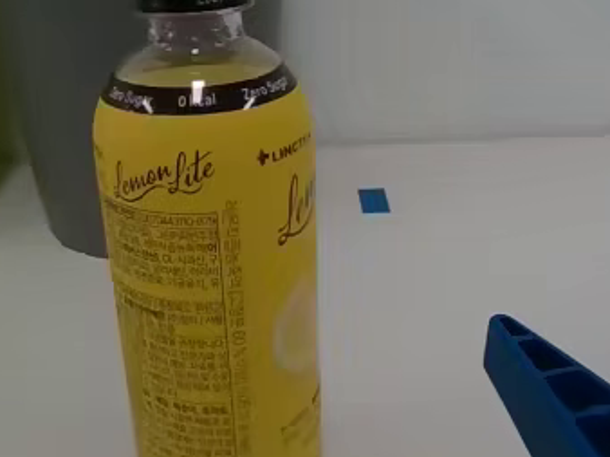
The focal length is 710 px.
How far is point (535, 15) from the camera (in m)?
0.546
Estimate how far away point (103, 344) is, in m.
0.354
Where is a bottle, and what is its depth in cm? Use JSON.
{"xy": [206, 183], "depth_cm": 17.6}
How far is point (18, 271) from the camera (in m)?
0.426
